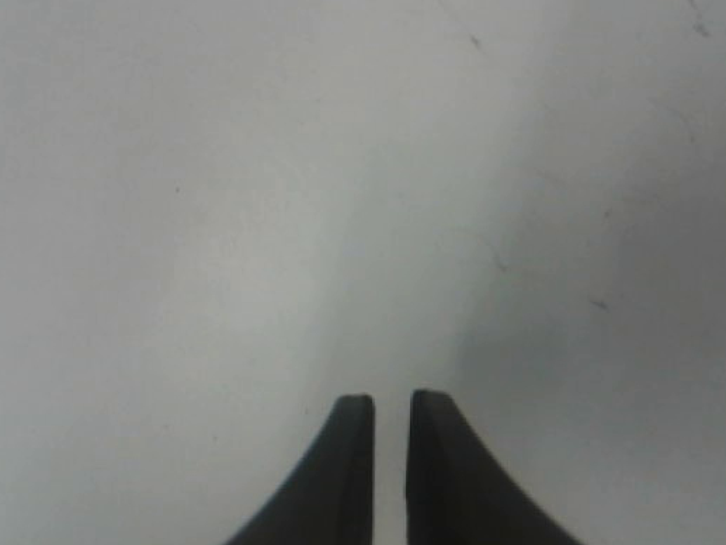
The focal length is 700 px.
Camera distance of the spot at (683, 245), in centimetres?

19.2 cm.

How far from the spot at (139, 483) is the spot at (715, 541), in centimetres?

16.6 cm.

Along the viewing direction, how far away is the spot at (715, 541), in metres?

0.196 m.

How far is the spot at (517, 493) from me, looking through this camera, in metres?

0.085 m.

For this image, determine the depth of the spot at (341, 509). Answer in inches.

3.2 in.

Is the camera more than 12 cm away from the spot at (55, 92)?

Yep.

